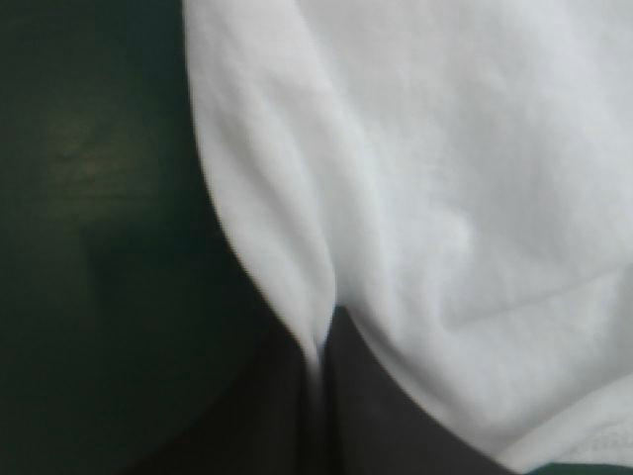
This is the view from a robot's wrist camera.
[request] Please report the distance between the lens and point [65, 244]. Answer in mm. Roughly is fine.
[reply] Roughly 106 mm from the viewpoint.
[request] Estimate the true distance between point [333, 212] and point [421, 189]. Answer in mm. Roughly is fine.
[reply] approx 20 mm
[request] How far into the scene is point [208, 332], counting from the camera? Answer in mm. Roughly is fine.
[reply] Roughly 114 mm from the viewpoint.
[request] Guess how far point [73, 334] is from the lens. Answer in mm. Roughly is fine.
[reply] Somewhere near 113 mm.
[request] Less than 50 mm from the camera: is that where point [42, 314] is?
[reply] no
